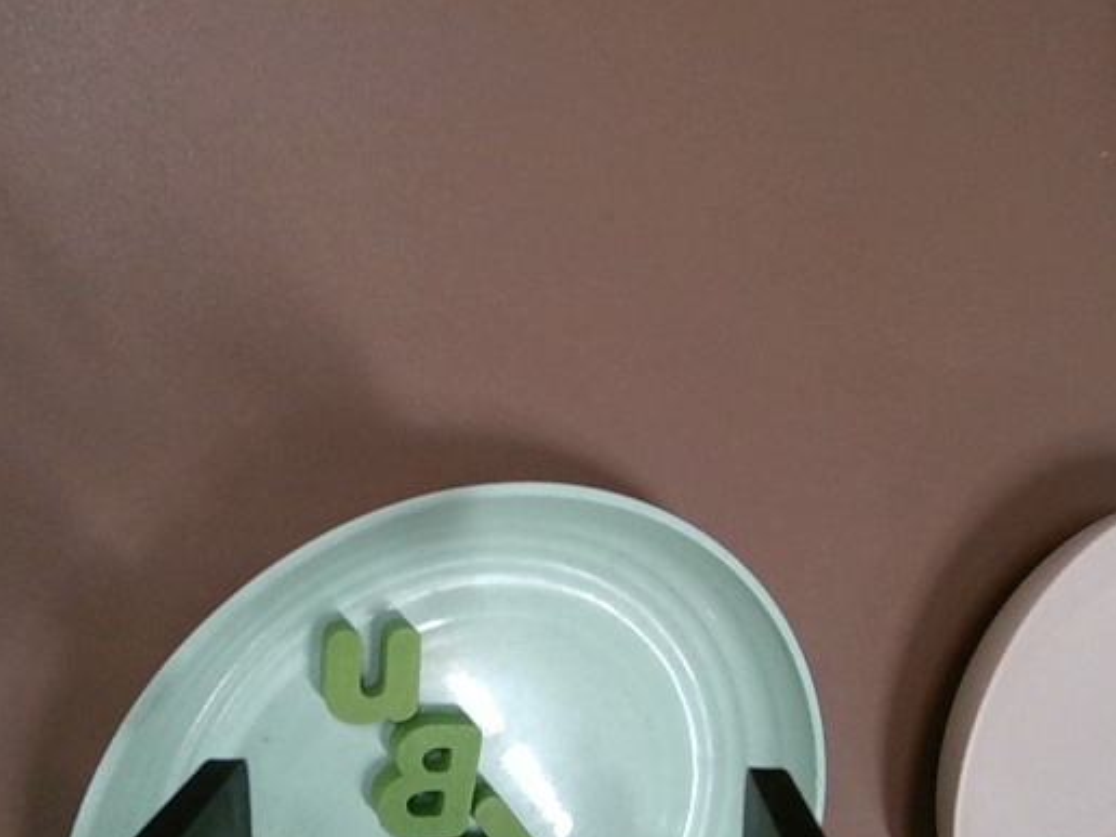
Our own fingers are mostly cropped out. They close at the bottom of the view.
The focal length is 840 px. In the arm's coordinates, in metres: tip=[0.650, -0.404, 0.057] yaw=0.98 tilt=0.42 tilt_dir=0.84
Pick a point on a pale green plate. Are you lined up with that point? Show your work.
Pale green plate: at (623, 669)
Going straight down, the gripper lands at: (427, 708)
Offset right in the picture ≈ 0.059 m
Offset up in the picture ≈ 0.000 m
Picture right, in the arm's axes = (cos(yaw), sin(yaw)) = (cos(0.98), sin(0.98)) = (0.557, 0.830)
Picture up, in the arm's axes = (-sin(yaw), cos(yaw)) = (-0.830, 0.557)
Move = offset right · picture right + offset up · picture up = 0.059 · (0.557, 0.830) + 0.000 · (-0.830, 0.557) = (0.033, 0.049) m
New position = tip + move = (0.650, -0.404) + (0.033, 0.049) = (0.683, -0.355) m
Length of the move = √(0.033² + 0.049²) = 0.059 m
Lined up (within 0.02 m)? 0.059 ≥ 0.02, so no
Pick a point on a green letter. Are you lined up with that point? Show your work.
Green letter: at (394, 697)
Going straight down, the gripper lands at: (427, 708)
Offset right in the picture ≈ -0.008 m
Offset up in the picture ≈ 0.005 m
Picture right, in the arm's axes = (cos(yaw), sin(yaw)) = (cos(0.98), sin(0.98)) = (0.557, 0.830)
Picture up, in the arm's axes = (-sin(yaw), cos(yaw)) = (-0.830, 0.557)
Move = offset right · picture right + offset up · picture up = -0.008 · (0.557, 0.830) + 0.005 · (-0.830, 0.557) = (-0.009, -0.004) m
New position = tip + move = (0.650, -0.404) + (-0.009, -0.004) = (0.641, -0.408) m
Length of the move = √((-0.009)² + (-0.004)²) = 0.010 m
Lined up (within 0.02 m)? 0.010 < 0.02, so yes
